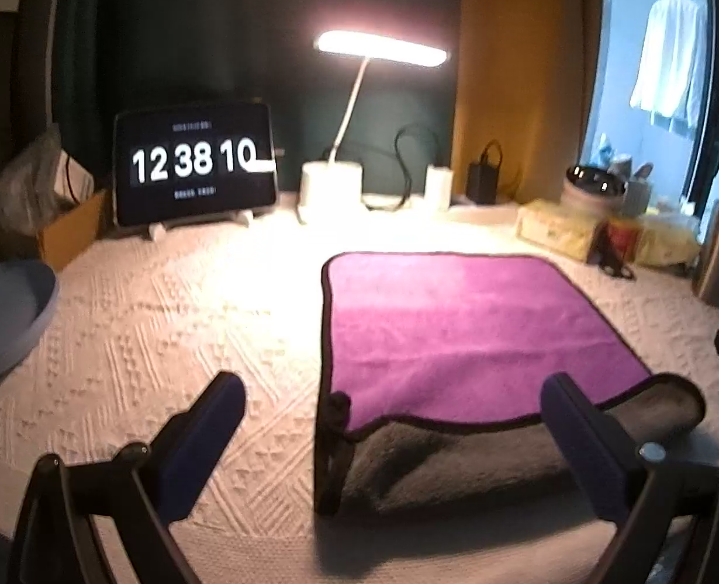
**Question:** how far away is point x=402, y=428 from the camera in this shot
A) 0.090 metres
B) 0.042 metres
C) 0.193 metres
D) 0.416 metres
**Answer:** C) 0.193 metres

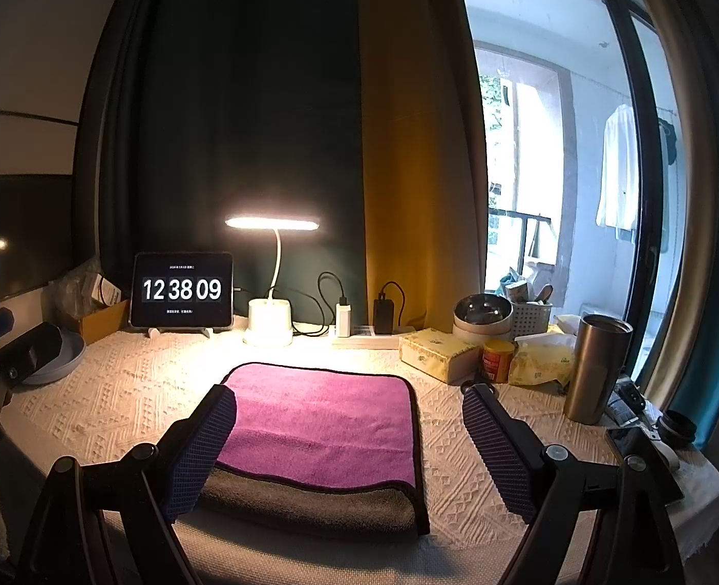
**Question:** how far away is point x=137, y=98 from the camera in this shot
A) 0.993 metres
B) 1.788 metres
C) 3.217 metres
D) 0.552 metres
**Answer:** D) 0.552 metres

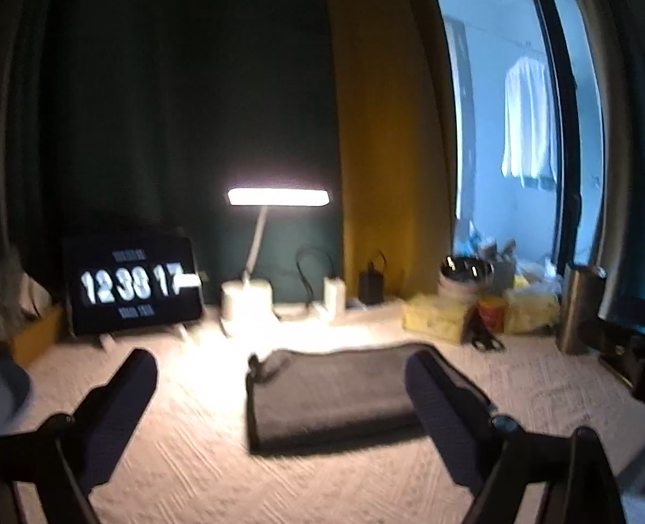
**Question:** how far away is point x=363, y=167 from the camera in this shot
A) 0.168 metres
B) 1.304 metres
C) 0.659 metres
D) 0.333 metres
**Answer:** C) 0.659 metres

